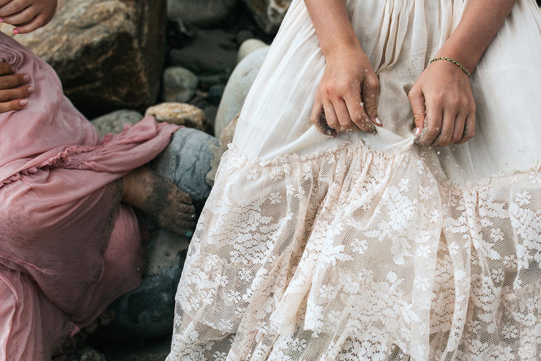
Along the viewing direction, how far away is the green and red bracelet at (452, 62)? Along the camera's viewing axis, the green and red bracelet at (452, 62) is 27.4 inches out.
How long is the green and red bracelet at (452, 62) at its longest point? The longest visible dimension of the green and red bracelet at (452, 62) is 2.1 inches.
